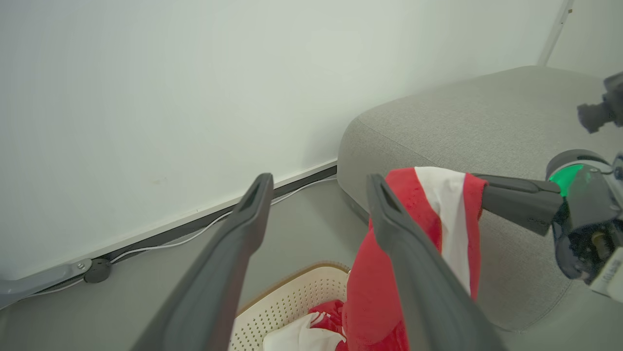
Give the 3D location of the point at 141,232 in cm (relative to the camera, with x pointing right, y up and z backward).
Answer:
(-41.4, -15.6, -57.4)

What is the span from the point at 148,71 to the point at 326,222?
1.777 feet

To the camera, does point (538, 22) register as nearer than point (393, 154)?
No

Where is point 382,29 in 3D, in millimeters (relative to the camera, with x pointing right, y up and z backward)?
(199, 390, -653)

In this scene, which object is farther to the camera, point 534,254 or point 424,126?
point 424,126

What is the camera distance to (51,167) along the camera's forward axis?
41.5cm

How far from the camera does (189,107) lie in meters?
0.500

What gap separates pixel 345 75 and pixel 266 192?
2.133 feet

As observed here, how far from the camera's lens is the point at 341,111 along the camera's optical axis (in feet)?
2.436

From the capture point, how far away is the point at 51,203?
44.0 cm

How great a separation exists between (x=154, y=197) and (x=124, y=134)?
0.544 ft

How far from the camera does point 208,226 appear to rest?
25.88 inches

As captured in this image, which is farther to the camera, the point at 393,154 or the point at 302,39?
the point at 302,39

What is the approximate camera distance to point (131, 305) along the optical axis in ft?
1.611

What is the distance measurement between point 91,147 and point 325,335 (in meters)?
0.547

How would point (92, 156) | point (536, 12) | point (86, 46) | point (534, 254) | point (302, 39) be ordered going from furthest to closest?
point (536, 12), point (302, 39), point (92, 156), point (86, 46), point (534, 254)

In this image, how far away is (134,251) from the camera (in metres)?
0.575

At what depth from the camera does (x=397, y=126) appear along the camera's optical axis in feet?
1.667

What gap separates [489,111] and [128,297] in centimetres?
88.5

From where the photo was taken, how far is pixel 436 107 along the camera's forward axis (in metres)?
0.544

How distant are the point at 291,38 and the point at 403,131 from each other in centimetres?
32.8

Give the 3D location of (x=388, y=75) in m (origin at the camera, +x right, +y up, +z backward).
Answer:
(0.249, 0.302, -0.761)

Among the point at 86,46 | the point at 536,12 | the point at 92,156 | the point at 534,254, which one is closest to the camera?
the point at 534,254
